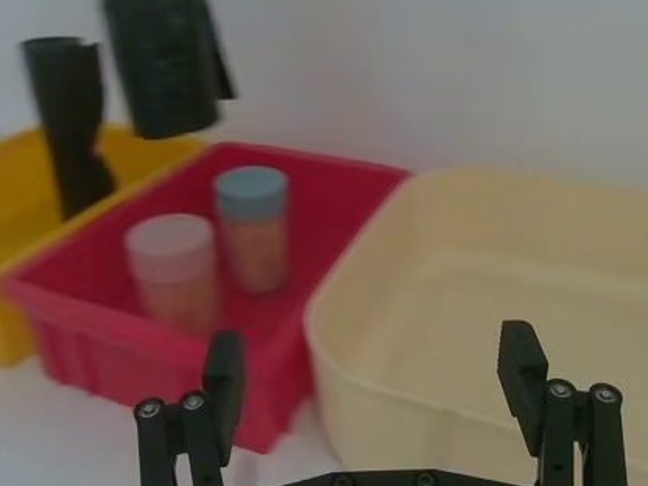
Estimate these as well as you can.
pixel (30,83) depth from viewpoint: 453 mm
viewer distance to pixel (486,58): 454 mm
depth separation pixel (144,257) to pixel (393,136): 171 mm
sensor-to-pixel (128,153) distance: 547 mm
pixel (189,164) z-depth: 497 mm
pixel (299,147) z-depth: 565 mm
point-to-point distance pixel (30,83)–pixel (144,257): 201 mm
